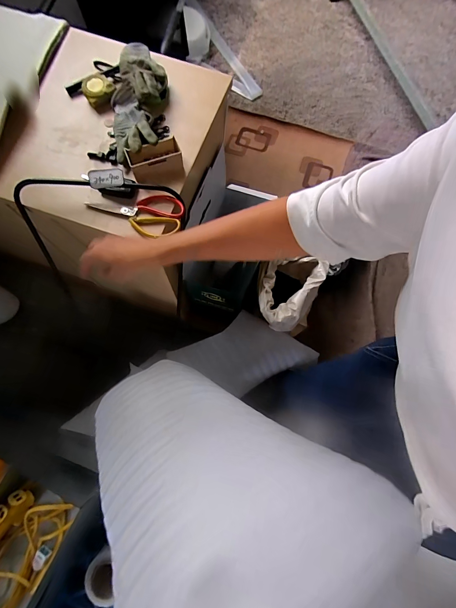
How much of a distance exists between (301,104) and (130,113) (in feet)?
4.935

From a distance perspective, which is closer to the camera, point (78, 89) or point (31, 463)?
point (78, 89)

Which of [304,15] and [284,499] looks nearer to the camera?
[284,499]

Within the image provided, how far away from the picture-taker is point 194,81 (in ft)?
2.152

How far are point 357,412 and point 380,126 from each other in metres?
1.735

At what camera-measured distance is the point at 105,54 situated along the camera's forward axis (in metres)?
0.681

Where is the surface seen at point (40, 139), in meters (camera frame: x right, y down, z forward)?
(-0.398, -0.350, 0.603)

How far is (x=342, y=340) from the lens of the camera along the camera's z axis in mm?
1283

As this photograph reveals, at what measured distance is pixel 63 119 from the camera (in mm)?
624

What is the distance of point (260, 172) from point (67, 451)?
5.135 feet

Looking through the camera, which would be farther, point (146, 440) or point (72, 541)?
point (72, 541)

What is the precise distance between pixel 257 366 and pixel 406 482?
72.4 centimetres

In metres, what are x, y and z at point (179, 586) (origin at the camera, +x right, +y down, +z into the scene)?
(-0.045, 0.265, 0.265)

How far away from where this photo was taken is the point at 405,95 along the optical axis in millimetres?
1722

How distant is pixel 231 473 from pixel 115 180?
0.542m

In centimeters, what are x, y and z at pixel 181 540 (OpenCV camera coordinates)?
(-4.9, 25.1, 30.1)

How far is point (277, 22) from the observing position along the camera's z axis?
6.211 ft

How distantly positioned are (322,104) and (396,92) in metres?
0.471

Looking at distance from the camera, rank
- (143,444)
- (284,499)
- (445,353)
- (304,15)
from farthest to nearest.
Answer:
(304,15) > (143,444) > (284,499) > (445,353)

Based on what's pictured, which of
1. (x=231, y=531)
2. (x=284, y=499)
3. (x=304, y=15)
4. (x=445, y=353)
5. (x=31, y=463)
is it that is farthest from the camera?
(x=304, y=15)

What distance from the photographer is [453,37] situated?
6.128 feet

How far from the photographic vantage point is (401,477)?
0.380 m

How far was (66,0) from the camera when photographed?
1.088 metres
